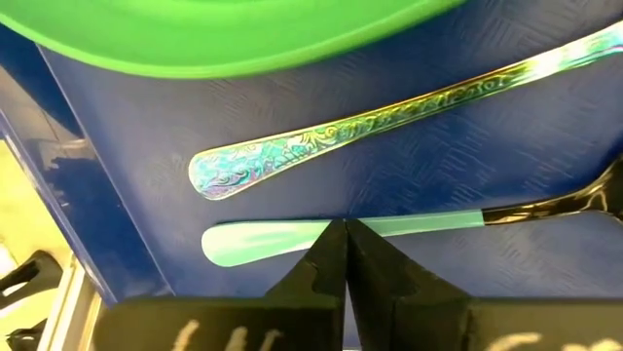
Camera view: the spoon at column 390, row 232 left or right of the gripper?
right
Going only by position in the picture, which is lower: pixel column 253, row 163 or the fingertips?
the fingertips
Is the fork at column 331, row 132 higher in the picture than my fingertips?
yes
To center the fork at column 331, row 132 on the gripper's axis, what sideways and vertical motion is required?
left by 0.5 cm; up by 3.3 cm
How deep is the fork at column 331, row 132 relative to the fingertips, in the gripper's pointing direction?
approx. 0.7 cm
